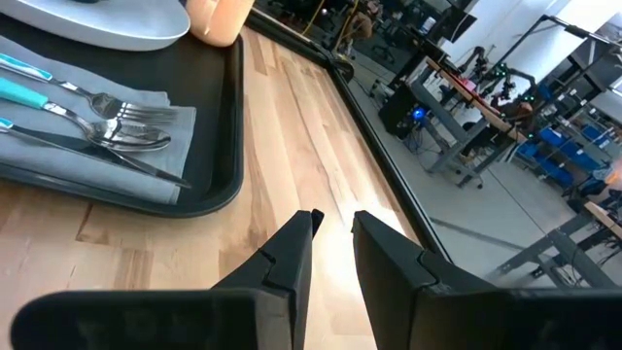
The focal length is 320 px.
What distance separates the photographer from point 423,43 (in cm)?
361.7

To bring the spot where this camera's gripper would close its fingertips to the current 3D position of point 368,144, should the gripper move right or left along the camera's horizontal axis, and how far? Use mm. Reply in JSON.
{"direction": "right", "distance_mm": 89}

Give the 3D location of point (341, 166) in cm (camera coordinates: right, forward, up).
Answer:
(4.3, 42.1, 1.2)

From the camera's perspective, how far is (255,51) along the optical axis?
0.56 meters

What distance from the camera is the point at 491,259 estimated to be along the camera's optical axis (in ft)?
8.11

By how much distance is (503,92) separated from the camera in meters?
3.26

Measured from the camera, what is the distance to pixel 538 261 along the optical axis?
2.41 meters

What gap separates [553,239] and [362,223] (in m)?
2.83

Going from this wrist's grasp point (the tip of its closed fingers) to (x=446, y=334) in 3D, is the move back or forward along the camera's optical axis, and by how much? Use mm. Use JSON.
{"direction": "back", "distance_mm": 57}

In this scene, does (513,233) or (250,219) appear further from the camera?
(513,233)

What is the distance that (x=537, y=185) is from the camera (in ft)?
14.68

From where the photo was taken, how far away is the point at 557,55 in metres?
3.53

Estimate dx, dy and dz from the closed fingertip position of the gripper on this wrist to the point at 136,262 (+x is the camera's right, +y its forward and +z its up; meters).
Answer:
(-0.115, 0.081, -0.034)

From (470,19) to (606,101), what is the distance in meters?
2.03

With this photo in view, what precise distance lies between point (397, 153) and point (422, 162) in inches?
13.45

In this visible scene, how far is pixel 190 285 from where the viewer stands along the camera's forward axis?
7.80 inches

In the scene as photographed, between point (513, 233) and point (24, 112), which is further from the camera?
point (513, 233)

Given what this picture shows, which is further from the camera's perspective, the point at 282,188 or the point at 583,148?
the point at 583,148

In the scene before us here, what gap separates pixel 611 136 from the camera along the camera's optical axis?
3.82m

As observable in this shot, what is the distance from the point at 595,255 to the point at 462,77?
6.720 ft

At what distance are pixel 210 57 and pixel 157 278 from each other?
0.33 m

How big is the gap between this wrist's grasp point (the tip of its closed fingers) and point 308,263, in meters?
0.03

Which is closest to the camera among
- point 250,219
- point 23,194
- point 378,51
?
point 23,194

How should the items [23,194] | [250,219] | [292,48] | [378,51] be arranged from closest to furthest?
[23,194] → [250,219] → [292,48] → [378,51]

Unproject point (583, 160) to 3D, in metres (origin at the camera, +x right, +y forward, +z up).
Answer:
(3.589, 4.082, 0.199)

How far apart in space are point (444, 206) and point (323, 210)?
8.716ft

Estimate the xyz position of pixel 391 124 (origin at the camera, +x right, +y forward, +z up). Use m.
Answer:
(0.883, 3.395, 0.550)
